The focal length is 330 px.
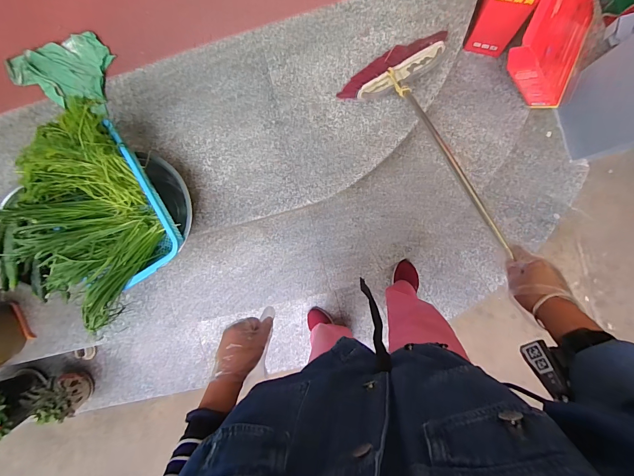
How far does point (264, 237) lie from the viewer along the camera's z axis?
123.9 centimetres

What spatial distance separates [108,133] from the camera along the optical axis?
87.7 cm

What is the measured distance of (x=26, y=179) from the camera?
0.906 m

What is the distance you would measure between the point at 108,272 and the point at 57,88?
0.717 m

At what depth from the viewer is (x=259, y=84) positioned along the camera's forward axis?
42.03 inches

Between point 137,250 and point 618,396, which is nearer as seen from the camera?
point 618,396

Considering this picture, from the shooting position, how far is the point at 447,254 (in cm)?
129.1

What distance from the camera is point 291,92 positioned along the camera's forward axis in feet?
3.479

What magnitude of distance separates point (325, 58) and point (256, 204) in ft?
1.688

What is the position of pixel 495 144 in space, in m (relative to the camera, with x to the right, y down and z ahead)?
(0.609, -0.319, 1.122)

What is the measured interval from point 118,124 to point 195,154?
0.992 feet

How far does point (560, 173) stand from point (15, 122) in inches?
78.00

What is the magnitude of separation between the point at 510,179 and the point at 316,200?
76.7 centimetres

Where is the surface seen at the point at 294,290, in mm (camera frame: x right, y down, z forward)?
(-85, 198, 1232)

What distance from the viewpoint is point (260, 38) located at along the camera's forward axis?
1.068 m

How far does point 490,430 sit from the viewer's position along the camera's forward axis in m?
0.242

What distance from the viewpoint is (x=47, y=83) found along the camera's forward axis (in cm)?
114.5

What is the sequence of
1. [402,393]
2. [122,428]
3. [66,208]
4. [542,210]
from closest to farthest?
[402,393] < [66,208] < [542,210] < [122,428]

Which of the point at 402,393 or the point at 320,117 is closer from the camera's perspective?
the point at 402,393

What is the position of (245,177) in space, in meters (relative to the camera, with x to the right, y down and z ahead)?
(-0.237, -0.200, 1.090)

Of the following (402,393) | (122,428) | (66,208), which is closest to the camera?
(402,393)

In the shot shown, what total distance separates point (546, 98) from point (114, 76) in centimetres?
142.6
